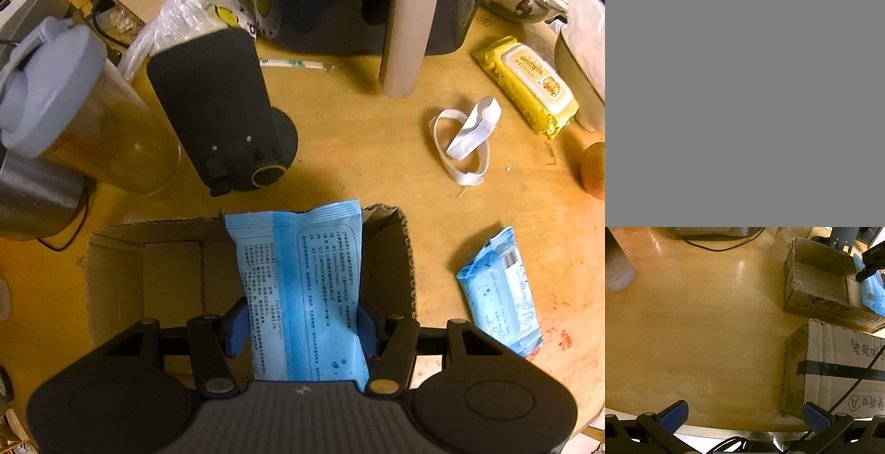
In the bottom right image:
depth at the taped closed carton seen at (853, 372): 21.7 cm
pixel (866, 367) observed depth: 22.1 cm
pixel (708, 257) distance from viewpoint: 34.8 cm
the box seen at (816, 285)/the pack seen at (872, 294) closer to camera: The pack
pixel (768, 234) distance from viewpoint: 38.1 cm
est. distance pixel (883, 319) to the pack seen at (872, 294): 5.2 cm
